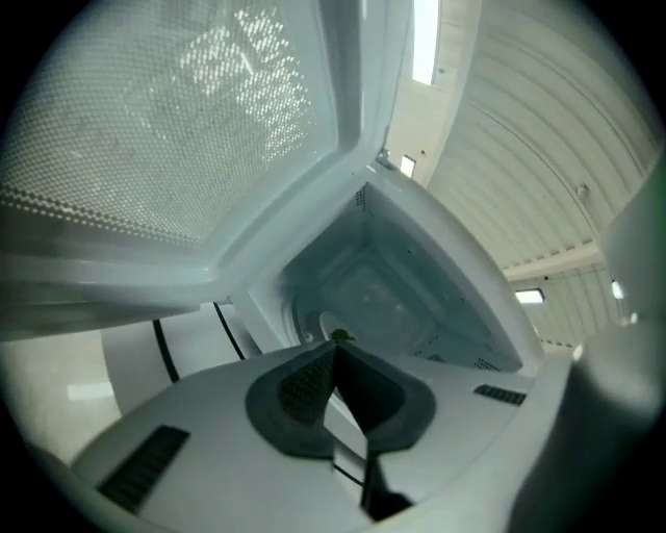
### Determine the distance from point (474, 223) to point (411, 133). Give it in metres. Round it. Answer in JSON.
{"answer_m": 1.3}

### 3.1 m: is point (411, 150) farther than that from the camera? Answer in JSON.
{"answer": false}

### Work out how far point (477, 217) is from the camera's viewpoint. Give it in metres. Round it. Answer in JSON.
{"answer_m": 1.5}

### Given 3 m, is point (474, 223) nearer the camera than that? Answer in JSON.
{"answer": true}

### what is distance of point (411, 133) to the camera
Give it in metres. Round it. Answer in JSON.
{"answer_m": 1.4}

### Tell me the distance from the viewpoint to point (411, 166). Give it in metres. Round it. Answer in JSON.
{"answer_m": 1.5}

